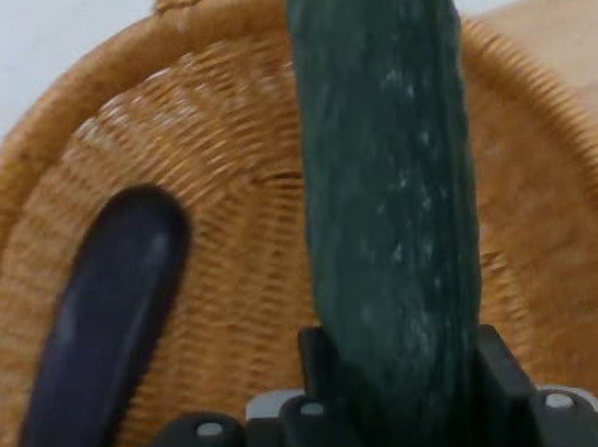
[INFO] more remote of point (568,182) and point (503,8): point (503,8)
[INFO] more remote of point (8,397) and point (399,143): point (8,397)
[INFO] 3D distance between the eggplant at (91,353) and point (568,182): 18.2 cm
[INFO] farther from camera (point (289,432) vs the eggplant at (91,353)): the eggplant at (91,353)
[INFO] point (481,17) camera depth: 38.9 cm
